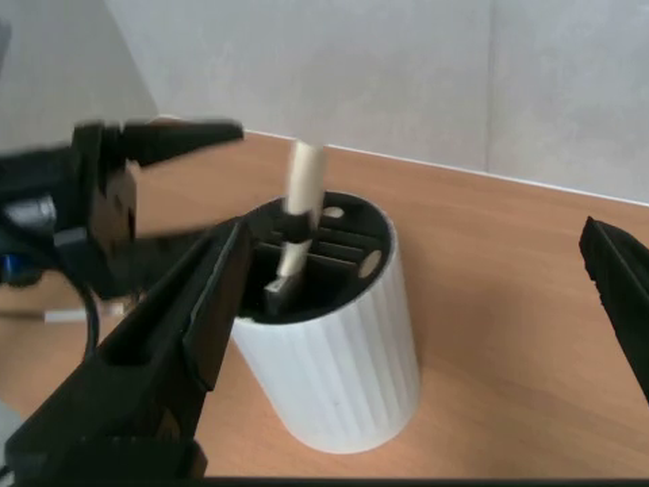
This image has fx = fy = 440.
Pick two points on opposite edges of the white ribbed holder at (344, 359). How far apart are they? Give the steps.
Actual span ≈ 12.7 cm
Endpoints: (272, 403), (409, 321)
Span in the image = √((409 - 272)² + (403 - 321)²) = 160 px
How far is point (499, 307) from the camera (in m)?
0.541
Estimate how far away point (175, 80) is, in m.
0.953
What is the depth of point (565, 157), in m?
0.632
